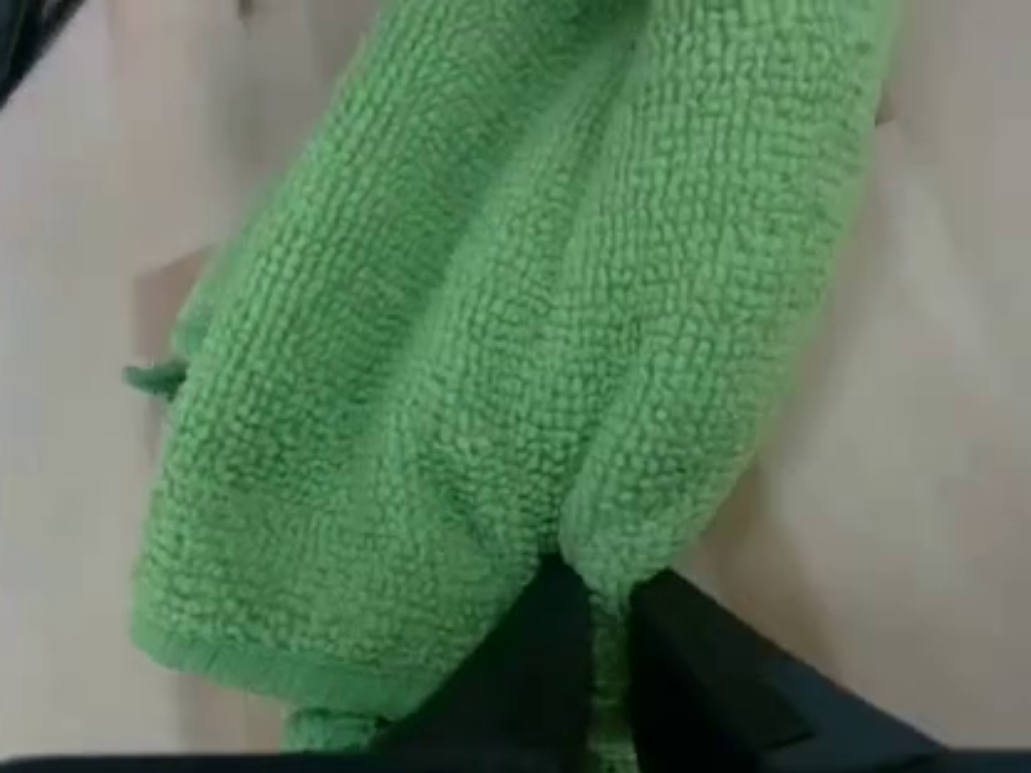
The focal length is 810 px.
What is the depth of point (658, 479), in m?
0.093
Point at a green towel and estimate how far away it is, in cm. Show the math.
Pixel: (499, 318)
Endpoints: (235, 237), (757, 435)
Size in the image = √((757 − 235)² + (435 − 237)²) = 558 px
True size ≈ 7.3 cm
Distance = focal length × true size ÷ size in the image = 810 × 7.3 ÷ 558 = 10.6 cm
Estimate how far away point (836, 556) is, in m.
0.100
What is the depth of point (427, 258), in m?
0.107
